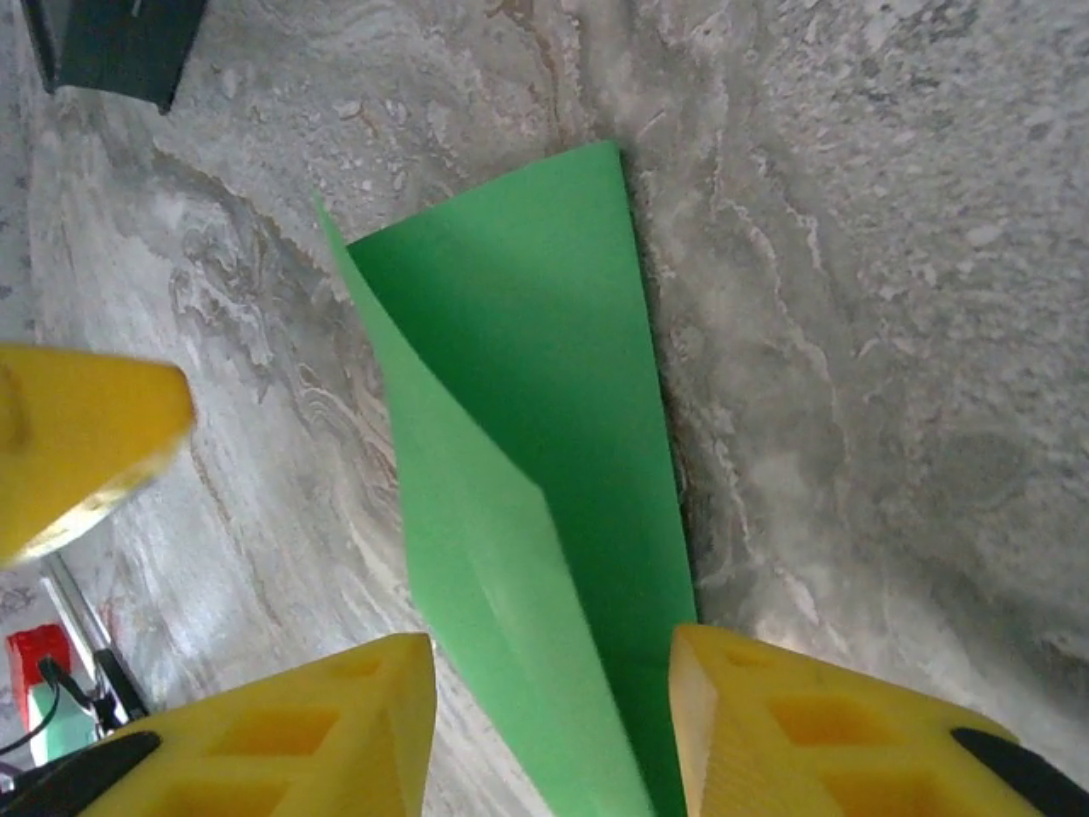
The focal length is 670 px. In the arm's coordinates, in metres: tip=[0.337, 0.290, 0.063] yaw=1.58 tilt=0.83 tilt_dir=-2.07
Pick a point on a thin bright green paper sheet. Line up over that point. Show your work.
Thin bright green paper sheet: at (501, 302)
Where the gripper would land: (713, 582)
Gap right in the picture ≈ -0.044 m
Gap up in the picture ≈ 0.055 m
Picture right, in the arm's axes = (cos(yaw), sin(yaw)) = (cos(1.58), sin(1.58)) = (-0.009, 1.000)
Picture up, in the arm's axes = (-sin(yaw), cos(yaw)) = (-1.000, -0.009)
Move = gap right * picture right + gap up * picture up = -0.044 * (-0.009, 1.000) + 0.055 * (-1.000, -0.009) = (-0.055, -0.044) m
New position = tip + move = (0.337, 0.290) + (-0.055, -0.044) = (0.282, 0.246) m
Length of the move = sqrt((-0.055)^2 + (-0.044)^2) = 0.070 m
Already lined up (within 0.02 m)? 0.070 >= 0.02, so no
